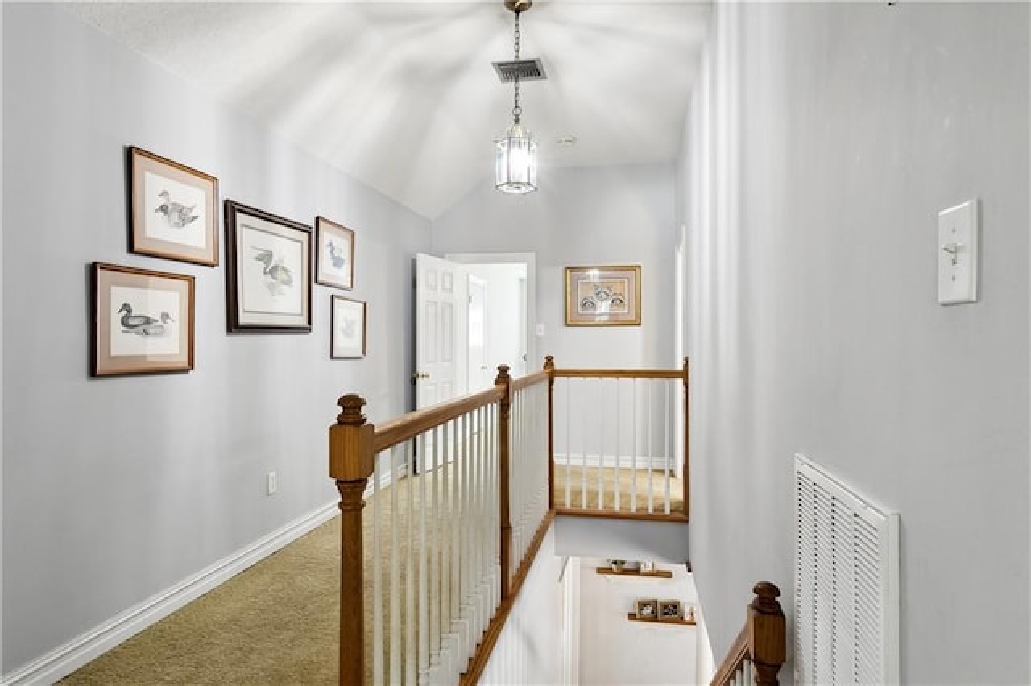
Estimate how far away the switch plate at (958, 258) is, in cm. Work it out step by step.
Opposite edges: (958, 203), (958, 304)
Real size ~ 12.9 cm
Apparent size = 304 - 203 = 101 px
Focal length ~ 600 px
Depth = focal length * real size / apparent size = 600 * 12.9 / 101 = 76.6 cm
